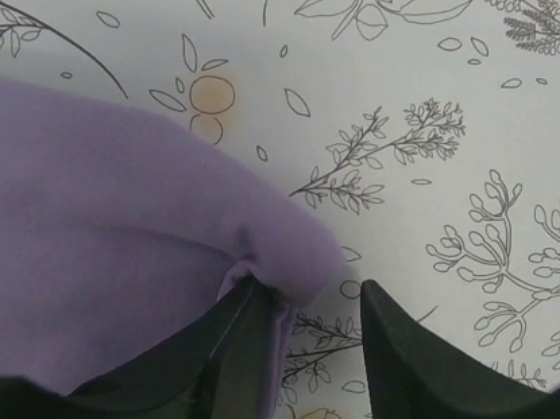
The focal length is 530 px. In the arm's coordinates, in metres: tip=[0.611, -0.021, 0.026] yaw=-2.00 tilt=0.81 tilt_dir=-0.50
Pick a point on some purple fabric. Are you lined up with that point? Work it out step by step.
Purple fabric: pixel (69, 228)
Going straight down, the gripper lands at: (309, 287)
Error right in the picture ≈ -0.067 m
Error up in the picture ≈ 0.018 m
Picture right, in the arm's axes = (cos(yaw), sin(yaw)) = (cos(-2.00), sin(-2.00)) = (-0.416, -0.909)
Picture up, in the arm's axes = (-sin(yaw), cos(yaw)) = (0.909, -0.416)
Move = error right · picture right + error up · picture up = -0.067 · (-0.416, -0.909) + 0.018 · (0.909, -0.416) = (0.044, 0.053) m
Target = tip + move = (0.611, -0.021) + (0.044, 0.053) = (0.655, 0.032) m
Distance to move = √(0.044² + 0.053²) = 0.069 m
Lined up (within 0.02 m)? 0.069 ≥ 0.02, so no
